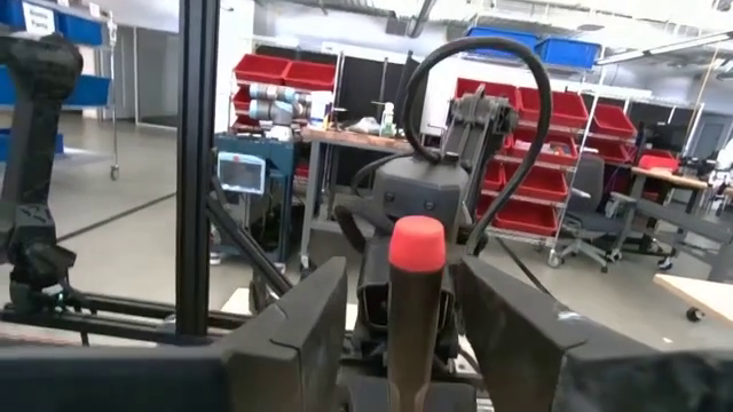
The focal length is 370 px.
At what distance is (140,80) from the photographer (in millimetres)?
4889

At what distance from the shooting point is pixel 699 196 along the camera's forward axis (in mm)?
3151

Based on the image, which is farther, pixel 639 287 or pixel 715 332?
pixel 639 287

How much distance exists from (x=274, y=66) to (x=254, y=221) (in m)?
1.93

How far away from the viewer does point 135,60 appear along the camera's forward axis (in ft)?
15.79

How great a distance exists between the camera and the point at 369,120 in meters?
2.47

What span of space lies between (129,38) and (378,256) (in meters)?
5.92

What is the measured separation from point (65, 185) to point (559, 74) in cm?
471.5

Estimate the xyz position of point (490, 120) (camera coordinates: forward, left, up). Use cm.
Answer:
(42.1, -14.0, 9.9)

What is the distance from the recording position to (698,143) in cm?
406.8

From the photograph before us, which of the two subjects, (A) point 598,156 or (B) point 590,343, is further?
(A) point 598,156

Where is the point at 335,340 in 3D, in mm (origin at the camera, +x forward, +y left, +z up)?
(87, 8, -31)

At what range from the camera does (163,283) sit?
2104 mm

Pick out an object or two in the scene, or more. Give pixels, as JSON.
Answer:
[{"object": "red cap", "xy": [417, 243]}]

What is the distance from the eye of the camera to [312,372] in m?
0.07

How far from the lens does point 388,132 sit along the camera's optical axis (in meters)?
2.38

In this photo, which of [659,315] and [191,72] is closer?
[191,72]

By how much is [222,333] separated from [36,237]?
0.953 ft
